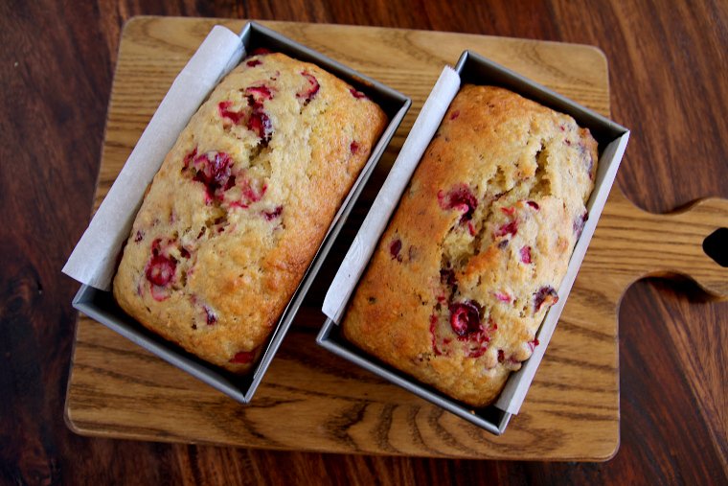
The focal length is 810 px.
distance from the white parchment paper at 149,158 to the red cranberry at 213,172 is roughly 5.4cm
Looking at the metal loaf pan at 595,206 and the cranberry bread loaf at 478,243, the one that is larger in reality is the metal loaf pan.
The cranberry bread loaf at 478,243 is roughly 10.1cm across.
